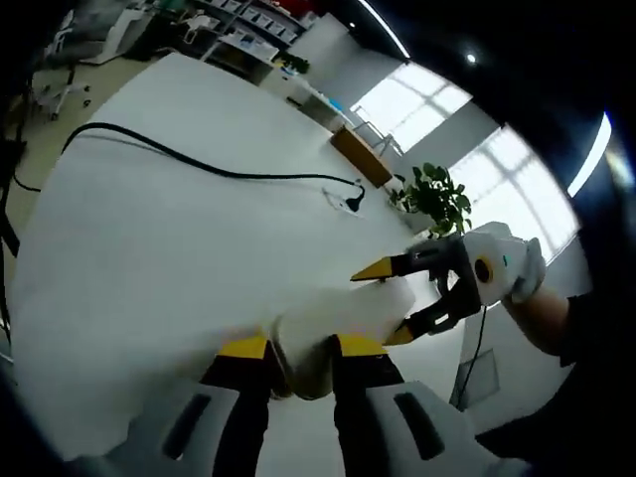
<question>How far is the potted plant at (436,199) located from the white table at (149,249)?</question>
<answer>98.7 cm.</answer>
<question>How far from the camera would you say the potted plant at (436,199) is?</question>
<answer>80.9 cm.</answer>
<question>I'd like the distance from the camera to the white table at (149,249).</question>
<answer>13.1 cm.</answer>
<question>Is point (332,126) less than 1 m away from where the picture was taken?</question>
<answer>No.</answer>
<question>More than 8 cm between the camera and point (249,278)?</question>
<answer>Yes.</answer>
